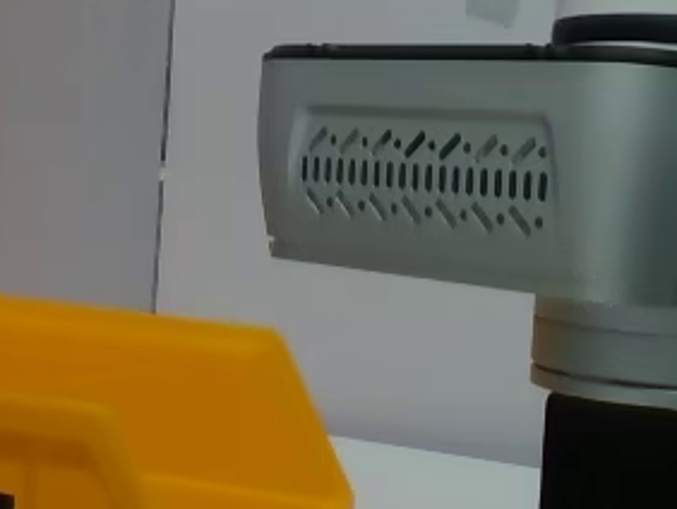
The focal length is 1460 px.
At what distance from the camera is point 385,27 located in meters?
0.862

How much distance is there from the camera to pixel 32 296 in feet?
2.592

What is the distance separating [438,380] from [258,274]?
12.8 centimetres

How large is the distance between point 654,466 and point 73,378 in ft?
0.954

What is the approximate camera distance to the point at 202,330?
557 mm

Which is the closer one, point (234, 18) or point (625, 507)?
point (625, 507)

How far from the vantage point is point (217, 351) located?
553mm

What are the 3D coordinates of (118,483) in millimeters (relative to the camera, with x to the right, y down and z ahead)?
(-62, 65, 426)

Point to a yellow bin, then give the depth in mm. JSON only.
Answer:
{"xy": [13, 421], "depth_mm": 434}

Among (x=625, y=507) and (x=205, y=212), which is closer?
(x=625, y=507)

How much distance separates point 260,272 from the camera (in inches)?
35.46

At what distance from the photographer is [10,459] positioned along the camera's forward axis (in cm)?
43.9

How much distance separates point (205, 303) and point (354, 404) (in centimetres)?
11.2

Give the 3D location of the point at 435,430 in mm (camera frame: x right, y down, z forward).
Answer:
(58, 106, 881)

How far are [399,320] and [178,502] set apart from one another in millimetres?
339

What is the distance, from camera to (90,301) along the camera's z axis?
0.850 meters

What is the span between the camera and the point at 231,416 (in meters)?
0.554
